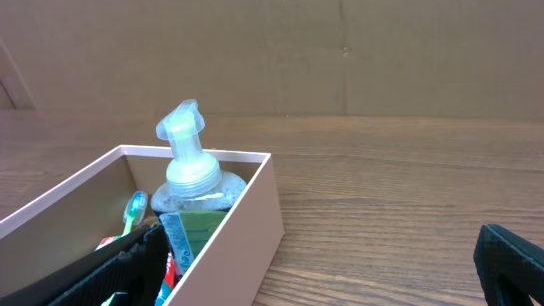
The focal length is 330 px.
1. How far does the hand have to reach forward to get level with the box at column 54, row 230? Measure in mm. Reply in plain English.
The gripper's remaining advance to be level with the box at column 54, row 230 is 164 millimetres.
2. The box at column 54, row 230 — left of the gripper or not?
yes
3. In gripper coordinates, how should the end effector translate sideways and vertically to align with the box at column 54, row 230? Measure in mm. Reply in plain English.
The alignment correction needed for the box at column 54, row 230 in the end effector's frame is 252 millimetres to the left and 148 millimetres down.
